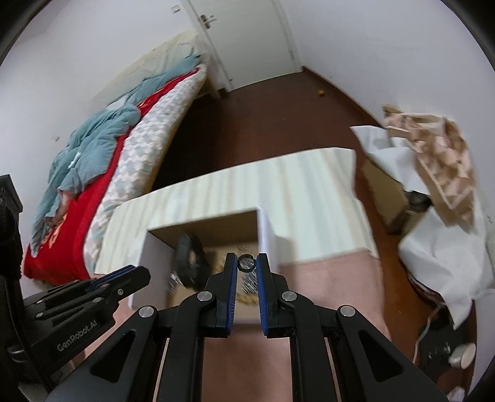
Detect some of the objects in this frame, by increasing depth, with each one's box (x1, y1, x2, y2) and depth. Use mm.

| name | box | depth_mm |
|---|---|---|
| white cardboard box | [129, 207, 278, 323] | 232 |
| striped cloth | [95, 148, 378, 274] | 267 |
| brown cardboard box | [362, 160, 424, 237] | 480 |
| bed | [23, 31, 213, 285] | 1097 |

